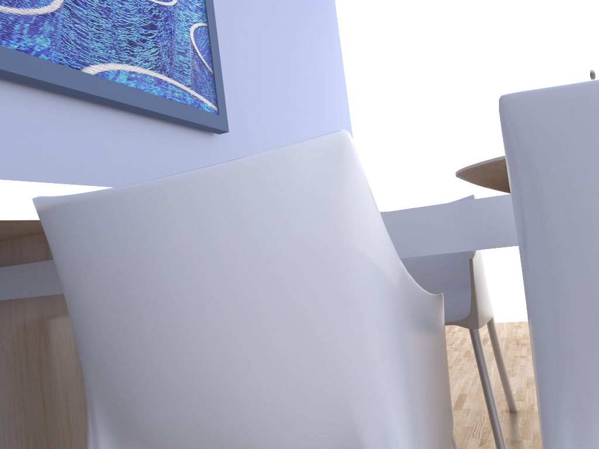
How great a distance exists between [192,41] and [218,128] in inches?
13.6

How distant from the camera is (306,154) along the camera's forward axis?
19.5 inches

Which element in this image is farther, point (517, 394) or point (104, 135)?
point (517, 394)

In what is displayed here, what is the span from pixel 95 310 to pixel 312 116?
277cm

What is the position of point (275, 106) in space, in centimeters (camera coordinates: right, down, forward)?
(-13, -63, 277)

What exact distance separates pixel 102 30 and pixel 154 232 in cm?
128

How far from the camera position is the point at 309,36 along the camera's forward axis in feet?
11.1

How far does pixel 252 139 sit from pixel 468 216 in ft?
6.26

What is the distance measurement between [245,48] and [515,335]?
7.35 feet

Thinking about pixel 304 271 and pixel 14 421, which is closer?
pixel 304 271

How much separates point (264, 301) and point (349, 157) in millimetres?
164

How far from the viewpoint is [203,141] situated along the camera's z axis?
211 cm

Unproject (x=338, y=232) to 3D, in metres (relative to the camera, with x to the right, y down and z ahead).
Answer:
(0.04, 0.01, 0.51)

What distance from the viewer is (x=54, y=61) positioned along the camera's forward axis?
4.56 feet

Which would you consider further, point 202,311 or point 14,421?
point 14,421

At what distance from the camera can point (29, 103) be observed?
1.38 metres

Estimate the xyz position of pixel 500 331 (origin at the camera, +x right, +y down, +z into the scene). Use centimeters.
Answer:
(126, 67, 326)

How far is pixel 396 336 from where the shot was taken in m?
0.55

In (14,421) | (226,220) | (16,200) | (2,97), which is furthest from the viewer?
(2,97)

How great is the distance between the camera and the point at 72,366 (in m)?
1.06

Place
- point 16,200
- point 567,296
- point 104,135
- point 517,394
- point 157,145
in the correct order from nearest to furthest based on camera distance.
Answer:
1. point 567,296
2. point 16,200
3. point 104,135
4. point 157,145
5. point 517,394

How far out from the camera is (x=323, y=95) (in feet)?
11.4

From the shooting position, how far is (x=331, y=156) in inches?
19.6
